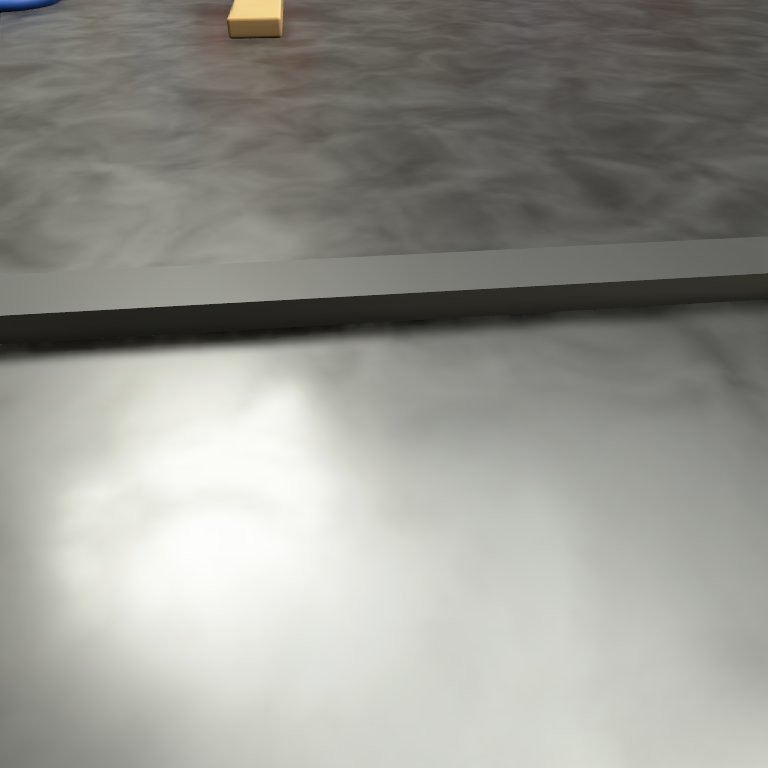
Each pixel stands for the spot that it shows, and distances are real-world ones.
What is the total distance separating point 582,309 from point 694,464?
0.085 m

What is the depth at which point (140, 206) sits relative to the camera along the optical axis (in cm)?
33.6

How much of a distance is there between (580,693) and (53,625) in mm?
119

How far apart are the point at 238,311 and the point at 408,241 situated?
97 millimetres

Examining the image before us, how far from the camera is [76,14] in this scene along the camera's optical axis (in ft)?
2.379

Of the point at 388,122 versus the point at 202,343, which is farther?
the point at 388,122

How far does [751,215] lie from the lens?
0.329m

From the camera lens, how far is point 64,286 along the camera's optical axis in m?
0.251

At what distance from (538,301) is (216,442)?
0.132m

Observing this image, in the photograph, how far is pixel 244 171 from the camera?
1.222ft

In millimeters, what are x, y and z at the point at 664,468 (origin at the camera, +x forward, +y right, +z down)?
(194, 81, 24)

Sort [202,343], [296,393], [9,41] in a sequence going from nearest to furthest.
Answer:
[296,393]
[202,343]
[9,41]

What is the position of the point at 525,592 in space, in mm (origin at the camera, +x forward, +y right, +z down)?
(162, 34, 50)

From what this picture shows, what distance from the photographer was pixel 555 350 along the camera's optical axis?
24.0 cm

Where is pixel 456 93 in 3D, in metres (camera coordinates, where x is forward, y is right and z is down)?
(0.493, 0.053, -0.214)

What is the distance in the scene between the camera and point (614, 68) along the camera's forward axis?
0.550 m

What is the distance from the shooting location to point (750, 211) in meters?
0.333

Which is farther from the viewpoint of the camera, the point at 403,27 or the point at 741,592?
the point at 403,27

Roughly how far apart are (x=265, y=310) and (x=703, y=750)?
18.4cm

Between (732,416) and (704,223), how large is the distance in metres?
0.147

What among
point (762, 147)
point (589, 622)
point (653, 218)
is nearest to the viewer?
point (589, 622)

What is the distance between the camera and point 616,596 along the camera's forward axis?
0.527ft

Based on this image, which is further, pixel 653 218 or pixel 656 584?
pixel 653 218
